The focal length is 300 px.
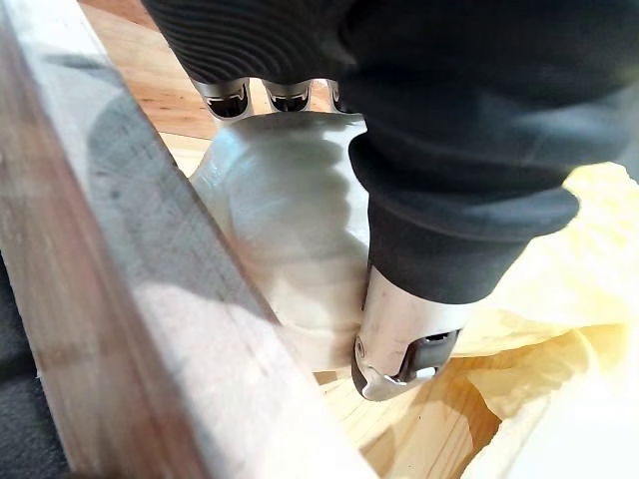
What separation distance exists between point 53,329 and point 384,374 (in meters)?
0.085

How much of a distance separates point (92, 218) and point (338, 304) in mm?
56

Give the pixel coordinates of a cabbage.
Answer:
(285,219)

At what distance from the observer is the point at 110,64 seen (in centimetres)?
7.9

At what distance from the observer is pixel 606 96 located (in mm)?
42

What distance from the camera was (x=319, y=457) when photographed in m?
0.047

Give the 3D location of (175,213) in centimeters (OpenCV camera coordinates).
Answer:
(-3.1, -0.7, 6.1)

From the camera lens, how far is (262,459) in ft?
0.142

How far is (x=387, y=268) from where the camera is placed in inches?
2.59

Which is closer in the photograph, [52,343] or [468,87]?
[468,87]

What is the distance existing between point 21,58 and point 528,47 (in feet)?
0.329

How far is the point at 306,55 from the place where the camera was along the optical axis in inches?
2.72

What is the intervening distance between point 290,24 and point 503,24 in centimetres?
4.1

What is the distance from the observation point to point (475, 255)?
2.39 inches

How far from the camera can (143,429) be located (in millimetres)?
52

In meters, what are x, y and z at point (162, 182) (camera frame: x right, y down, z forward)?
(-0.035, -0.014, 0.064)

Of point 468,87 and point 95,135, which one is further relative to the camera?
point 95,135
